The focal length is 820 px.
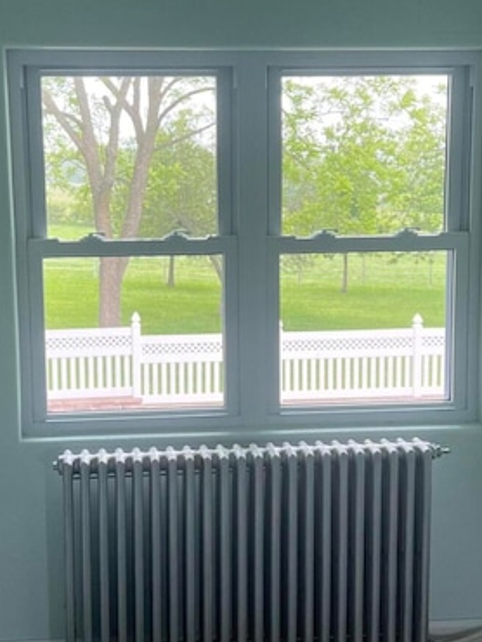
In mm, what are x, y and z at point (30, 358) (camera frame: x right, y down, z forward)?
(-734, 128, 2818)

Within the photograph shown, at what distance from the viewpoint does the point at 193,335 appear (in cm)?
290

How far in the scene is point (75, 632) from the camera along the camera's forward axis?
268 cm

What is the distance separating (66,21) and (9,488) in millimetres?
1564

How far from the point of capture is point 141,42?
2.65 m

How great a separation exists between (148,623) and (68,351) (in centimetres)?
96

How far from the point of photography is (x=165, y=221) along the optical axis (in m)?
2.82

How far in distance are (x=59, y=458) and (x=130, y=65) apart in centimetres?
133

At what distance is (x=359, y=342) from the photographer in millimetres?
2984

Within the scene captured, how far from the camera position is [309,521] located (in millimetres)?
2688

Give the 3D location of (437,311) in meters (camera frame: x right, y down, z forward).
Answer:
(0.71, -0.04, 3.00)

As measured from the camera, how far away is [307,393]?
299cm

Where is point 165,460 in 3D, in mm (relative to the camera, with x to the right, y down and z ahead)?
(-247, 452, 2656)

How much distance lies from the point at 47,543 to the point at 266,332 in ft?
3.46

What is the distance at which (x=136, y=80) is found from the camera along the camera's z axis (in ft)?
9.13

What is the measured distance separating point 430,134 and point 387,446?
3.64 ft

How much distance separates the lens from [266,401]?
116 inches

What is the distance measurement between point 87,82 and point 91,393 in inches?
42.3
